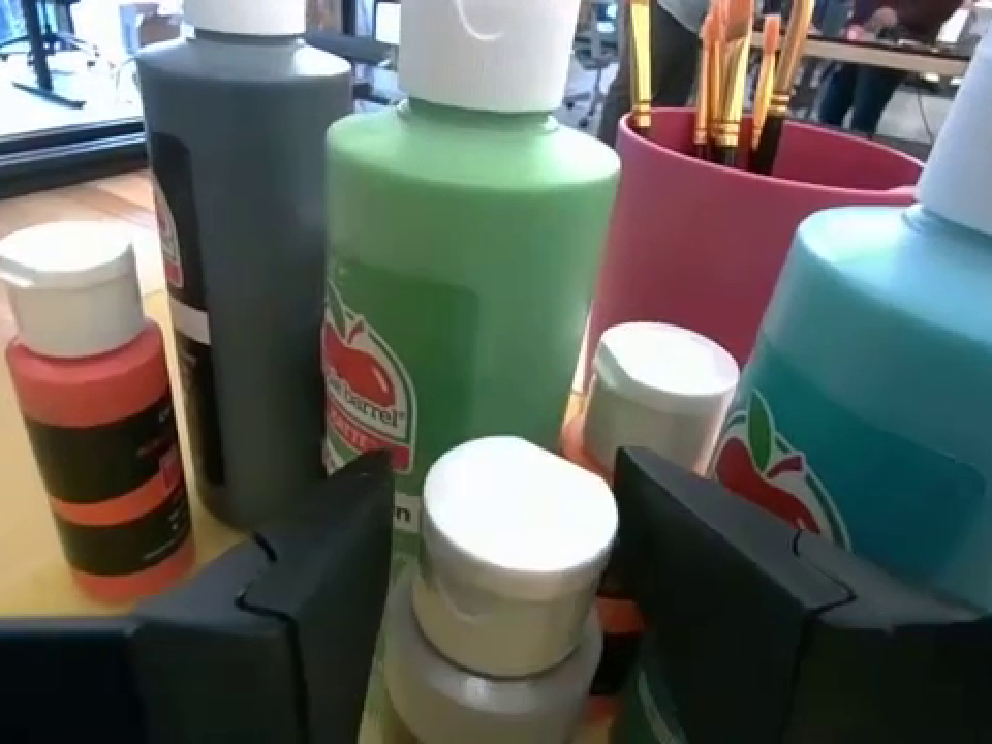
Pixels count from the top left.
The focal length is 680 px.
The distance separating the light blue bottle at pixel <920, 437> from the fingertips is 6 cm.
